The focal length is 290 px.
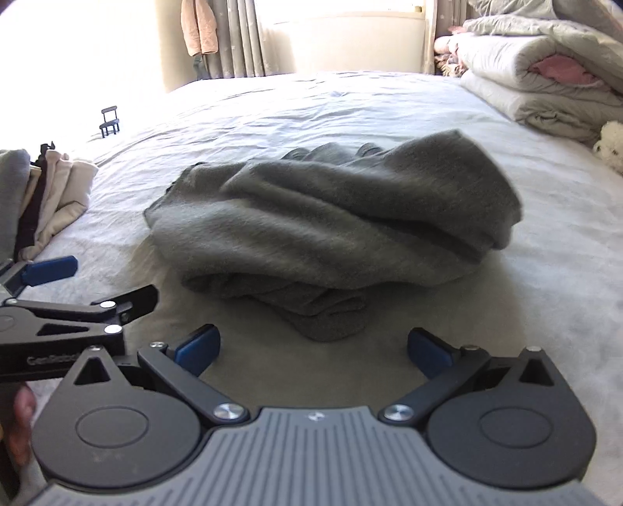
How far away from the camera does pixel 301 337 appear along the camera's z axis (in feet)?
0.521

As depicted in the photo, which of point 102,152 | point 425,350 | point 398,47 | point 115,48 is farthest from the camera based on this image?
point 398,47

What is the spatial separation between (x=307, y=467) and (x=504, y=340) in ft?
0.473

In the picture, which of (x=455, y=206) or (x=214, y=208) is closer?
(x=455, y=206)

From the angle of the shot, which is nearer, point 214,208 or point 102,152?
point 214,208

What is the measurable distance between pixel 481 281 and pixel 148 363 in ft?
0.619

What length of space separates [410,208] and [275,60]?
2.633 m

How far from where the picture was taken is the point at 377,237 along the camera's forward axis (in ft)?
0.444

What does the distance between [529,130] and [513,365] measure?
642 millimetres

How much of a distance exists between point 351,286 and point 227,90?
118.7cm

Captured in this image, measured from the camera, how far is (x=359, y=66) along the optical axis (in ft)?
6.618

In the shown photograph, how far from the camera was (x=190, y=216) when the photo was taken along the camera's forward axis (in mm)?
168

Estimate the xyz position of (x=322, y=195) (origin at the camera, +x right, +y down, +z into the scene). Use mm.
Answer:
(5, -32, 147)

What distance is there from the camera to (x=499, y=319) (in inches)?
5.73

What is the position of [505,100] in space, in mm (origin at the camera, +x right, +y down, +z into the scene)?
(488, -402, 534)

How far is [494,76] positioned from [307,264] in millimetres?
825

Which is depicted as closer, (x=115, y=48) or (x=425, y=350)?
(x=425, y=350)

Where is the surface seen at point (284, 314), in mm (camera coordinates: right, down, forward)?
(-17, 33, 168)

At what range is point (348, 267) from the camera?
0.131m

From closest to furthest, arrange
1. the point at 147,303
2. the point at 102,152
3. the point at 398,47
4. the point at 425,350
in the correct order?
the point at 425,350, the point at 147,303, the point at 102,152, the point at 398,47

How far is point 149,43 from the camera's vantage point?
1.549 m

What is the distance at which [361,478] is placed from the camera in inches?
1.52

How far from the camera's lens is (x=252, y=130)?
1.557 ft
